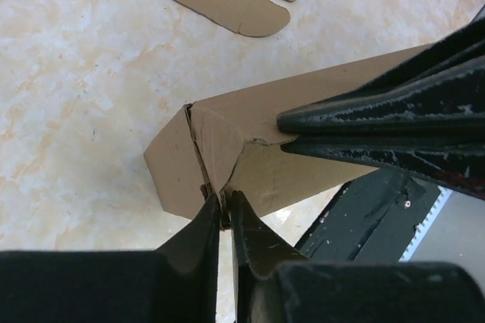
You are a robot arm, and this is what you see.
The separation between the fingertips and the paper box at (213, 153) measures 23 mm.
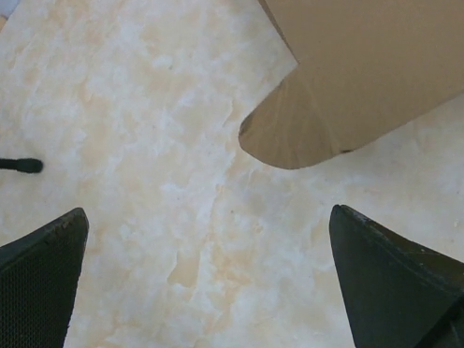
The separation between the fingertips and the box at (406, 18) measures 135 mm.
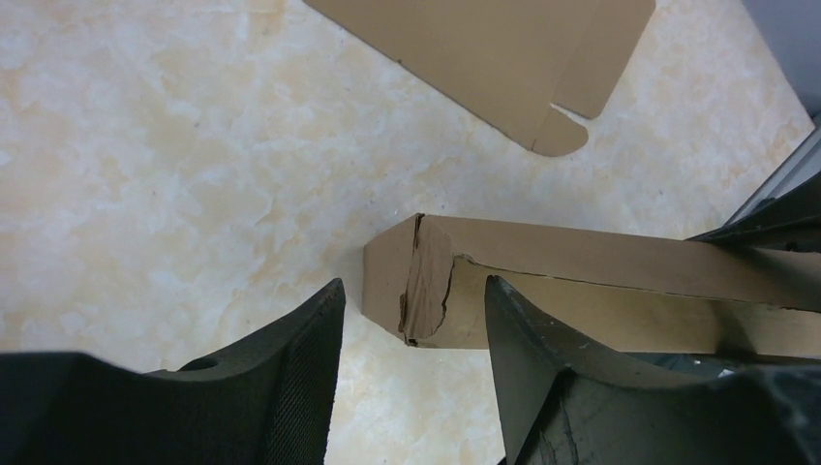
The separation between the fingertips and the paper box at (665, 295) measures 113 mm.
